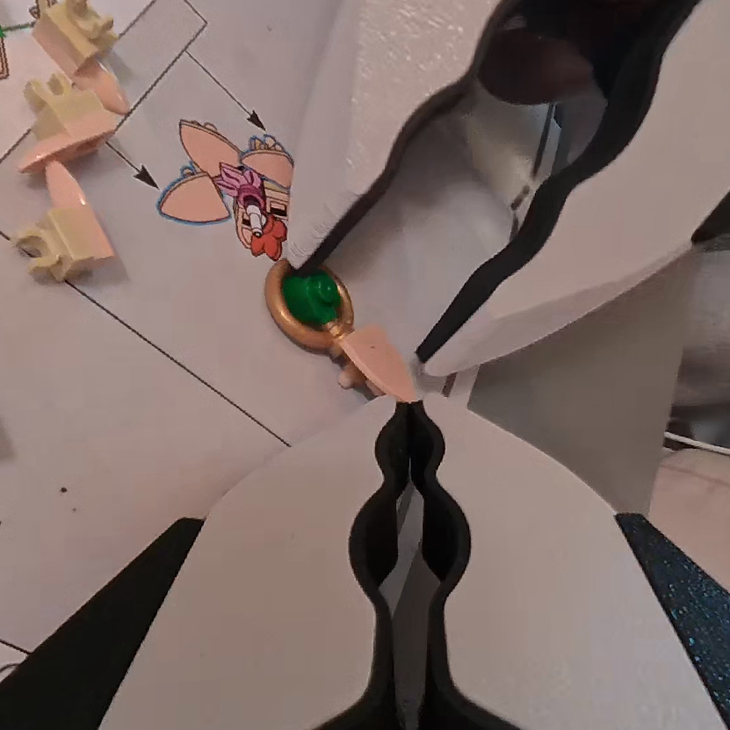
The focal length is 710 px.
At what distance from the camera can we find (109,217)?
122 mm

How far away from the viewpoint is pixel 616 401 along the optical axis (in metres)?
0.212

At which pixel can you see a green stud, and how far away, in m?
(309,297), 0.137 m

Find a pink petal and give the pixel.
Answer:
(383, 365)

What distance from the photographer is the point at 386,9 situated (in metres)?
0.119

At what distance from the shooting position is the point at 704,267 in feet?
1.154

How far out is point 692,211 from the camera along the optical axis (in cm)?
12.9

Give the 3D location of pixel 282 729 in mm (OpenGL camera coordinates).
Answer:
(-8, -36, -65)

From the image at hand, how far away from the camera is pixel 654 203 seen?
0.128 meters

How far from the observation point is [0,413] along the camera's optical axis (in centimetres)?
10.2

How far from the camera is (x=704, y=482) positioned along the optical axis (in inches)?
12.33
